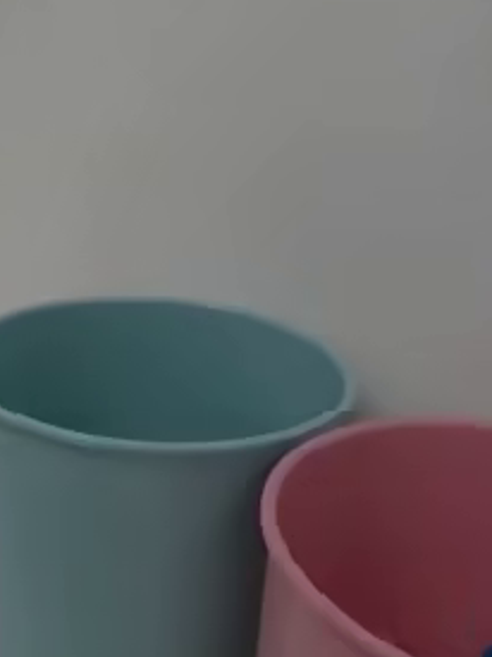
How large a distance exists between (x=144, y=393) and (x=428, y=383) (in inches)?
5.56

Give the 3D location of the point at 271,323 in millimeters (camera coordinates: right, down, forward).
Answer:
(11, -2, 443)

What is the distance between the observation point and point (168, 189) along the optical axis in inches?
19.79

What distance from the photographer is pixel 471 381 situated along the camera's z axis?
0.395 meters

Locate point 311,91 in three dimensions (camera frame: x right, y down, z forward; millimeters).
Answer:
(27, -102, 426)

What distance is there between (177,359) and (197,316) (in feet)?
0.077

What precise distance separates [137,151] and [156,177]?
0.066 ft

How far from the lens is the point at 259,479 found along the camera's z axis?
33.1 centimetres

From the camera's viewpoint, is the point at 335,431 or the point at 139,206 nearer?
the point at 335,431

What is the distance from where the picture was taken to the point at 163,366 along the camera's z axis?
0.466m

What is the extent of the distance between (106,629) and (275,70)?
0.256m

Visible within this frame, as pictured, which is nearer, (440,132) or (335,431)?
(335,431)

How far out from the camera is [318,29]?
41.9 centimetres

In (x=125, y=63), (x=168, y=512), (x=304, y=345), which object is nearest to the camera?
(x=168, y=512)

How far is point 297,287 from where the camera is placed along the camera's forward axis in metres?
0.452

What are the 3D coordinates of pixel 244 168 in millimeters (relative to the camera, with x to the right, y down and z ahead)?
(-2, -76, 461)

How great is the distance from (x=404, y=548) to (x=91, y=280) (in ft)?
0.909

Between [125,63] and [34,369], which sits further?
[125,63]

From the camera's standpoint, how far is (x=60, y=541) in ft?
1.086

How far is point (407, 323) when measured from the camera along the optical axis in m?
0.412

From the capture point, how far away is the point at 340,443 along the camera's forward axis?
0.336 metres

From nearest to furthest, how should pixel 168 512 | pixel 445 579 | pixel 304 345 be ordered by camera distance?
1. pixel 168 512
2. pixel 445 579
3. pixel 304 345

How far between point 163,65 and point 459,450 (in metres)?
0.253
